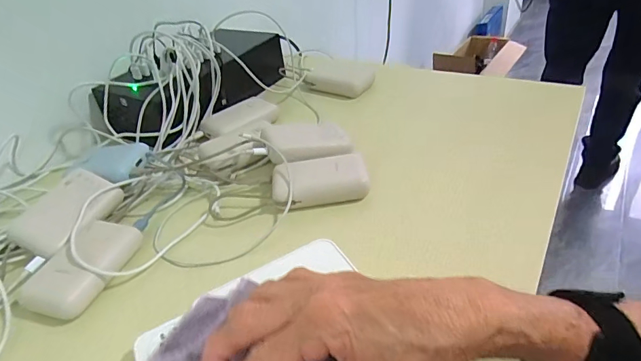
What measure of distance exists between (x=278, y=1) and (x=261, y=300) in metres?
1.38

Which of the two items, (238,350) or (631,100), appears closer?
(238,350)

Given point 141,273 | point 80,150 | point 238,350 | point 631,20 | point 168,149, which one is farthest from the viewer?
point 631,20

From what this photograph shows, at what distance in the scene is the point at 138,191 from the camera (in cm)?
51.3

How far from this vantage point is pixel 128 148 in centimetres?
53.4

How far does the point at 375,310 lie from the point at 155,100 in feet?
1.45

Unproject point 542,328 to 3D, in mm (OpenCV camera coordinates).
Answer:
(117, 78, 225)

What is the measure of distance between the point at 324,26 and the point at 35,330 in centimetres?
140.7

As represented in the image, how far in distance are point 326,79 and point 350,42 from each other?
1.03m

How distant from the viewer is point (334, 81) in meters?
0.67

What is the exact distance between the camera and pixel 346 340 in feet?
0.71

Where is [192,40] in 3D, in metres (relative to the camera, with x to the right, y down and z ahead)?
(-0.175, -0.192, 0.585)

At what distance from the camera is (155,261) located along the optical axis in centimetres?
41.5

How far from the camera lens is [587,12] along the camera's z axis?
45.46 inches

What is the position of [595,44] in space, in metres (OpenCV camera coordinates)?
(0.809, -0.400, 1.254)

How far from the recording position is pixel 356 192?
450mm

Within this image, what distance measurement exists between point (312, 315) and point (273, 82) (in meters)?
0.58

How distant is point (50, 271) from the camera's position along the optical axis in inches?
15.14

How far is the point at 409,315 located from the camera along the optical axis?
0.22 m

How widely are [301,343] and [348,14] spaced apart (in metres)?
1.45

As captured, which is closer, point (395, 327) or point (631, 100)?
point (395, 327)

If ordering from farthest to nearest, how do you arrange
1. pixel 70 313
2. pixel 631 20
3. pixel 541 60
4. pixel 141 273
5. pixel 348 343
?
1. pixel 541 60
2. pixel 631 20
3. pixel 141 273
4. pixel 70 313
5. pixel 348 343

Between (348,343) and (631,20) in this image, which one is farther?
(631,20)
